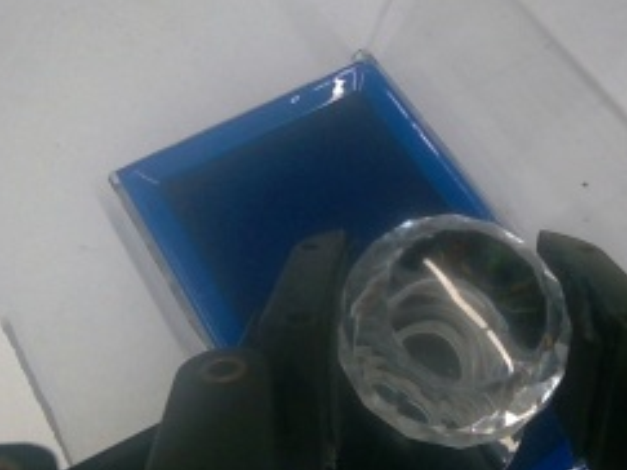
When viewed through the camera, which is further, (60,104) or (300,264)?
(60,104)

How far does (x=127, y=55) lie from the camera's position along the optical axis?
7.98 inches

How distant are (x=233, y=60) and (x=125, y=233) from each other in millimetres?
71

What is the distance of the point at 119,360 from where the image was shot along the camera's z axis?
0.516 feet

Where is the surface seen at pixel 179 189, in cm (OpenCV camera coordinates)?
(-3.6, -1.2, 16.2)

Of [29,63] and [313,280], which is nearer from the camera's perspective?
[313,280]

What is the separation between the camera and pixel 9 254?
17.2cm

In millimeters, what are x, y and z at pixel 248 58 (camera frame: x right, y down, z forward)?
(-21, -61, 201)

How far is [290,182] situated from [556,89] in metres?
0.105

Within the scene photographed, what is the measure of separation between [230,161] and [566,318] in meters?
0.110

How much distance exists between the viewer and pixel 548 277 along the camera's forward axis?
83 millimetres

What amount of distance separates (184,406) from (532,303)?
5.2 cm

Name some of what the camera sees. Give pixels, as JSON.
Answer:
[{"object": "faceted stamp", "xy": [457, 329]}]

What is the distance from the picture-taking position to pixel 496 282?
0.085 metres

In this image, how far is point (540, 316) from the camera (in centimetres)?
8.2

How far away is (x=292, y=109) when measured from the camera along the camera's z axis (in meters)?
0.173

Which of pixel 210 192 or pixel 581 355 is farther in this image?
pixel 210 192

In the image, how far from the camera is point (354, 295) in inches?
3.51
